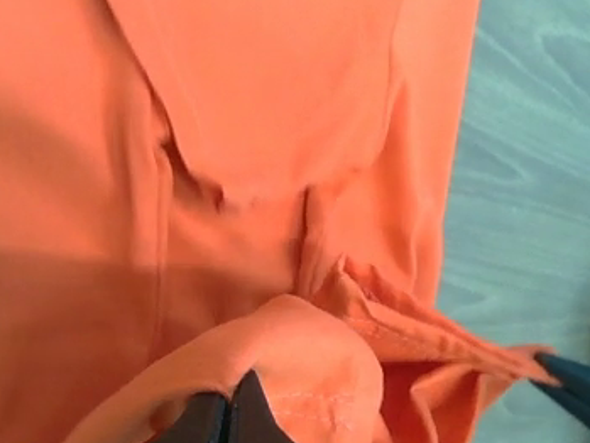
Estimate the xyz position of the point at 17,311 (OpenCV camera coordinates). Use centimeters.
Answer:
(-8.7, 2.8, 20.0)

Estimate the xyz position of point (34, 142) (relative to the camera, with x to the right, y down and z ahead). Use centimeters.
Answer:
(-7.7, -2.3, 19.6)

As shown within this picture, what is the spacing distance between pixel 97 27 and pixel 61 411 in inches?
4.81

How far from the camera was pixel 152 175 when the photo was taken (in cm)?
21.7

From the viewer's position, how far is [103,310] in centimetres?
21.6

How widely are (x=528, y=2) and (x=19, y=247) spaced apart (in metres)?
0.290

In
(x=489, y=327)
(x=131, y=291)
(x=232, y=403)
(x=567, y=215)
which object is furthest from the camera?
(x=567, y=215)

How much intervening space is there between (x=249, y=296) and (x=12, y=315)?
0.299ft

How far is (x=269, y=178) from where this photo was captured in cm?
24.5

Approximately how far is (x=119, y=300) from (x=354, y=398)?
87 millimetres

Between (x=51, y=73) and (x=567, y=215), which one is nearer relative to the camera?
(x=51, y=73)

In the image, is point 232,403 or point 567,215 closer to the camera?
point 232,403

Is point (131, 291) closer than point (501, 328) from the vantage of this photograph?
Yes

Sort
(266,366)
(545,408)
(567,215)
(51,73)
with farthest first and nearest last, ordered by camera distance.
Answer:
1. (545,408)
2. (567,215)
3. (51,73)
4. (266,366)

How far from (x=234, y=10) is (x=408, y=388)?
5.78 inches

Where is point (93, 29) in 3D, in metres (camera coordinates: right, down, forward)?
(-0.060, -0.057, 0.202)

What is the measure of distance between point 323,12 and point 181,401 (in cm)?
17.4

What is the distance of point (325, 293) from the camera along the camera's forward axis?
25.8cm

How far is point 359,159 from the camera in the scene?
27.3cm

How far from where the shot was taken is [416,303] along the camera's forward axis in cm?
25.0

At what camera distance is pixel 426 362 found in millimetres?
242

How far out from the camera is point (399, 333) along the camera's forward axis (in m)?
0.231

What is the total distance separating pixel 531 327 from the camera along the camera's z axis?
0.441 m
